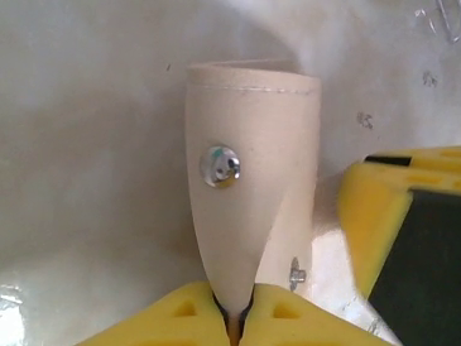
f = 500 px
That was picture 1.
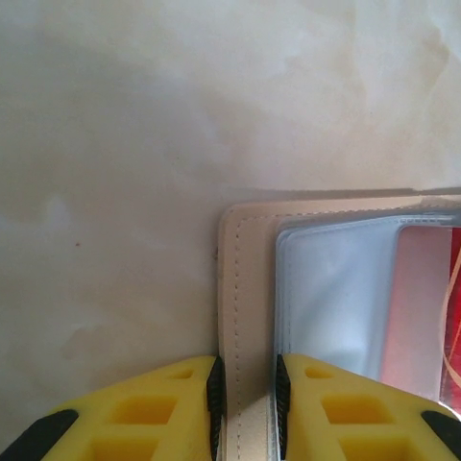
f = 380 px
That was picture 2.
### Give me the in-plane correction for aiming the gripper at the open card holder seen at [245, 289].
Left 0.1 centimetres and up 2.1 centimetres.

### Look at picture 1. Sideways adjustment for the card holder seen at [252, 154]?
Right 0.3 centimetres.

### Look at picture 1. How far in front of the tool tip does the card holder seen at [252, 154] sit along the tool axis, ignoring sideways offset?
Roughly 1.8 centimetres.

